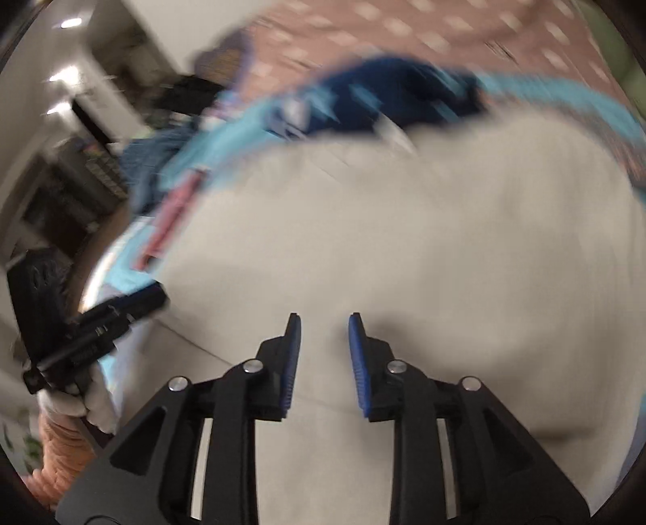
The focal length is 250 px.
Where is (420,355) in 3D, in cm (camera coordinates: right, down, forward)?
(5.2, 5.4, 11.8)

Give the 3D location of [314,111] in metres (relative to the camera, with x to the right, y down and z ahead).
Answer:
(-0.012, -0.198, 0.299)

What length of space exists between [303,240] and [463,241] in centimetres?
12.0

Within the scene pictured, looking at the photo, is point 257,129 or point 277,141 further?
point 257,129

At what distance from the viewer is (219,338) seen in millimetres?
177

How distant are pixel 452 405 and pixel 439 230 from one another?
0.384 feet

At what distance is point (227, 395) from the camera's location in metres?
0.063

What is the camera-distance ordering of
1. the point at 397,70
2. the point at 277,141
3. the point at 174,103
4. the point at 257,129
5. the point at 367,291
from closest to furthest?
the point at 367,291
the point at 397,70
the point at 277,141
the point at 257,129
the point at 174,103

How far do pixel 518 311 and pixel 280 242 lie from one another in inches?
7.12

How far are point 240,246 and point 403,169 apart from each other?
0.533ft

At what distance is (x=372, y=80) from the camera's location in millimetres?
197

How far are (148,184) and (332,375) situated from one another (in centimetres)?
90.8

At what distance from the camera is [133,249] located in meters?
0.613

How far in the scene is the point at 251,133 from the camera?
577 mm

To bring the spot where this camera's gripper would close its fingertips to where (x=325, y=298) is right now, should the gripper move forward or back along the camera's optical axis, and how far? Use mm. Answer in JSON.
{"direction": "forward", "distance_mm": 32}

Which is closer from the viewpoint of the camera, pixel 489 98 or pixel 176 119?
pixel 489 98

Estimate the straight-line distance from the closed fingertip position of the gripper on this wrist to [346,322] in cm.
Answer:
2.2

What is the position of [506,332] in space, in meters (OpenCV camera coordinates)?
(0.097, 0.041, 0.101)

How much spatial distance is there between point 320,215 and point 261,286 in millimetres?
75

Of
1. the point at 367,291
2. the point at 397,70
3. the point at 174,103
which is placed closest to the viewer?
the point at 367,291

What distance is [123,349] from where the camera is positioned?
0.770 ft

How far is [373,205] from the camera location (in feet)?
0.613

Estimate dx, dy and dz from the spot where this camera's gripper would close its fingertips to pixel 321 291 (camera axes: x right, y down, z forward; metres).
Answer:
(-0.003, -0.012, 0.036)

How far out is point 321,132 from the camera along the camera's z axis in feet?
1.034

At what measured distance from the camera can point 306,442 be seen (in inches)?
4.47

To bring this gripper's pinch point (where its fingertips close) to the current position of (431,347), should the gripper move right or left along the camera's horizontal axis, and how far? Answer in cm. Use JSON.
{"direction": "right", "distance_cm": 5.7}

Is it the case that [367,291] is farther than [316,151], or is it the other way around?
[316,151]
